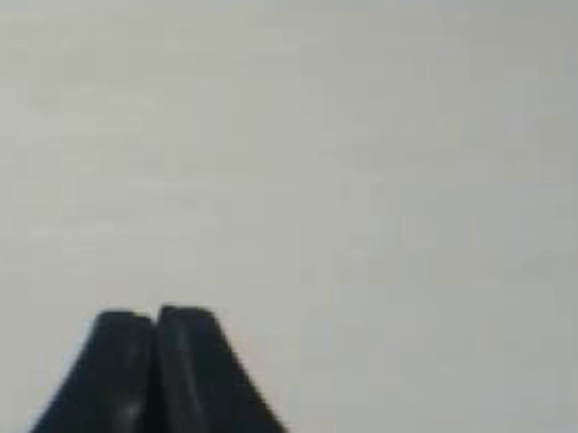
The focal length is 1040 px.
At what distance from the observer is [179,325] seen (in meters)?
0.11

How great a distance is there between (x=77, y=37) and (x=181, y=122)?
3.48 inches

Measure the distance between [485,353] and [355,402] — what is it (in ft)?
0.17

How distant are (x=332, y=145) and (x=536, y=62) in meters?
0.13

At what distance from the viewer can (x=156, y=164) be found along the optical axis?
1.436ft

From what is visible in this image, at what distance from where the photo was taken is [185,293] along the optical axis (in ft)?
1.26

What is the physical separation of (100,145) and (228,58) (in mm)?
93

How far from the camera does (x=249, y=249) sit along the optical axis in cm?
40.4

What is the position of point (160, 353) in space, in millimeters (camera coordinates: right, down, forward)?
(-13, 13, 104)

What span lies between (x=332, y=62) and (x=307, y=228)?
0.12 m

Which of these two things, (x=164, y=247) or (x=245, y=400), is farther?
(x=164, y=247)

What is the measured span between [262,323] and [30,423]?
0.09 m

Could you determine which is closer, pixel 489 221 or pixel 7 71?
pixel 489 221

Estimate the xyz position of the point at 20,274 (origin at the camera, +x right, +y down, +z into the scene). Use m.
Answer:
(-0.099, 0.022, 0.383)

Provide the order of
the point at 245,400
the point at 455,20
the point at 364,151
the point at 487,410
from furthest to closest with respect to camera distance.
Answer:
the point at 455,20
the point at 364,151
the point at 487,410
the point at 245,400

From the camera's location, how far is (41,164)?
431mm

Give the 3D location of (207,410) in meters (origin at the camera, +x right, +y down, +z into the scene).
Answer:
(-0.007, 0.017, 0.093)

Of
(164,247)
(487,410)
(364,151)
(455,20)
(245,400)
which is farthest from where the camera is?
(455,20)

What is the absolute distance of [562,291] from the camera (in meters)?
0.40

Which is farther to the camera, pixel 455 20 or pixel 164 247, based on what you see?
pixel 455 20

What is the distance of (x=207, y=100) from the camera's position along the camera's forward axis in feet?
1.56

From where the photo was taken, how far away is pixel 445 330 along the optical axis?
0.38 metres

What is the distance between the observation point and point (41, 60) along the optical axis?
493 millimetres
